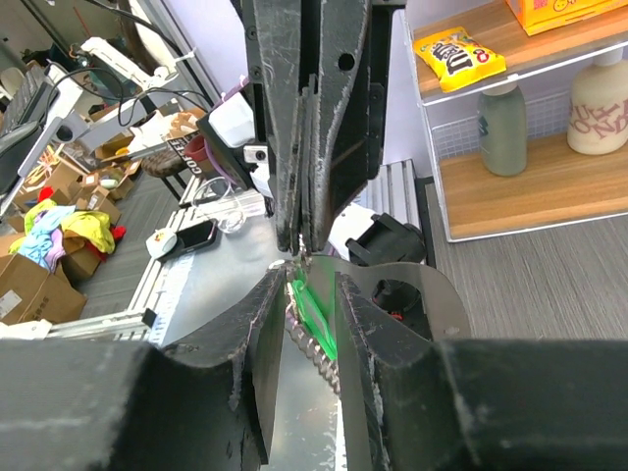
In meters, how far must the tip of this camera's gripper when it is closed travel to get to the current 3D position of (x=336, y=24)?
0.107

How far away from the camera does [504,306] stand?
487 mm

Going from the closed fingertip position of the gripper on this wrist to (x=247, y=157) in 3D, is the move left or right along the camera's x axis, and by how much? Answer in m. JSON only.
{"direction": "left", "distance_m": 0.036}

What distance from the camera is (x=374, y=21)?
17.6cm

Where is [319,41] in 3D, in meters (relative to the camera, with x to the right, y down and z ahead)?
(0.002, -0.084, 0.166)

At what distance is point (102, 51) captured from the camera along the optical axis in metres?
1.089

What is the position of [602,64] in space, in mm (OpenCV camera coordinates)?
(375, -223, 497)

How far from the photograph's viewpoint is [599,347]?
1.37 inches

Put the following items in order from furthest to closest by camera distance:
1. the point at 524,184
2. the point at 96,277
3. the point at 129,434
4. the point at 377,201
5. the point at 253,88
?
the point at 96,277
the point at 377,201
the point at 524,184
the point at 253,88
the point at 129,434

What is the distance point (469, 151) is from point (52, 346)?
2.388 ft

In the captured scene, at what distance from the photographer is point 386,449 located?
61mm

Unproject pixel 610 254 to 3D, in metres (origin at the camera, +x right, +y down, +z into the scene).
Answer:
(0.372, 0.025, 0.478)

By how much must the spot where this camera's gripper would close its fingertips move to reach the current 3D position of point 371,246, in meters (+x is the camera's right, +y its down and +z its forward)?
(0.068, -0.004, 0.302)

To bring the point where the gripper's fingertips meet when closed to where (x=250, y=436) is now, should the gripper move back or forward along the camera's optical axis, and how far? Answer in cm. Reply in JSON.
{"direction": "back", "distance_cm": 7.5}

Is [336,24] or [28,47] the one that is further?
[28,47]

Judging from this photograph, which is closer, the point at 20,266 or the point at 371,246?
the point at 371,246

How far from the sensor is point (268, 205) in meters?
0.804

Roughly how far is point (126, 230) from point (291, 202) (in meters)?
2.811

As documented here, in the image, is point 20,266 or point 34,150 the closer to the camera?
point 34,150

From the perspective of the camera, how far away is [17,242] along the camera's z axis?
241.0 centimetres

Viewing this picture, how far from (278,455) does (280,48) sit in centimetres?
46.8

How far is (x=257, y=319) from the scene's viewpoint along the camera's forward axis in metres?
0.095

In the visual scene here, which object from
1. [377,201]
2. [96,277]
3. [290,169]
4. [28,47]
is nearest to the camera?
[290,169]

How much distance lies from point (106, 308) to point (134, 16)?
194.5cm

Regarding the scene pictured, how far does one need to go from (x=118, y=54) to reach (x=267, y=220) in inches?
29.97

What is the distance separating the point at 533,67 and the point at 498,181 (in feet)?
0.806

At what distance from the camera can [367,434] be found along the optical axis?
6.6cm
